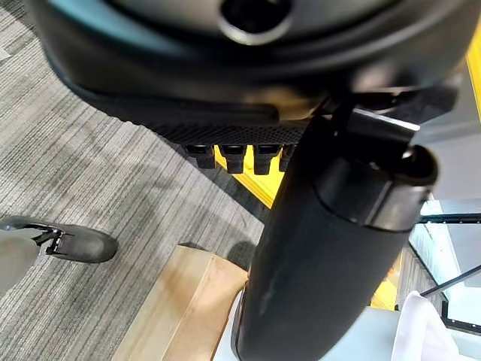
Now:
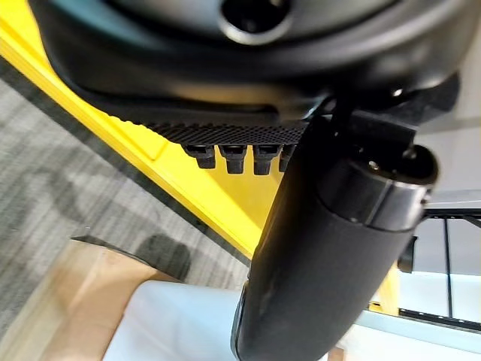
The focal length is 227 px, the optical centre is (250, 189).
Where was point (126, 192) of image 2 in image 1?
[219, 202]
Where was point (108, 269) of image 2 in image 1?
[215, 274]
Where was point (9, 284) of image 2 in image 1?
[132, 285]
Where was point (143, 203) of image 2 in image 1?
[232, 212]
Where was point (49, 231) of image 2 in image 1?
[161, 237]
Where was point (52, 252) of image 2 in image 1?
[164, 256]
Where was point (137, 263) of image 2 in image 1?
[237, 269]
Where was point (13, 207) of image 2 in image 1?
[135, 217]
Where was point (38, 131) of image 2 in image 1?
[152, 152]
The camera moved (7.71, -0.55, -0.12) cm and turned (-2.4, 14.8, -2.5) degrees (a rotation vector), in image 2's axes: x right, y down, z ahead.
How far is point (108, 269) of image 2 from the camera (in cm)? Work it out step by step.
Same point in image 1: (215, 274)
Lens distortion: small
Without the rotation = (215, 274) rotated by (2.4, -14.8, 2.5) degrees = (148, 267)
Disparity in x = 148 - 108 = 40 px
Pixels from centre = 148 - 250 = -102 px
Depth = (focal length · move right - pixels from centre · move ahead) / disparity = (227 · 7.71 - (-102) · (-0.12)) / 40 = (1750.17 - 12.24) / 40 = 1737.93 / 40 = 43.4 cm
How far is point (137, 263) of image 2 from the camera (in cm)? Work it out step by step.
Same point in image 1: (237, 269)
Lens distortion: small
Without the rotation = (237, 269) rotated by (2.4, -14.8, 2.5) degrees = (173, 260)
Disparity in x = 173 - 137 = 36 px
Pixels from centre = 173 - 250 = -77 px
Depth = (focal length · move right - pixels from centre · move ahead) / disparity = (227 · 7.71 - (-77) · (-0.12)) / 36 = (1750.17 - 9.24) / 36 = 1740.93 / 36 = 48.4 cm
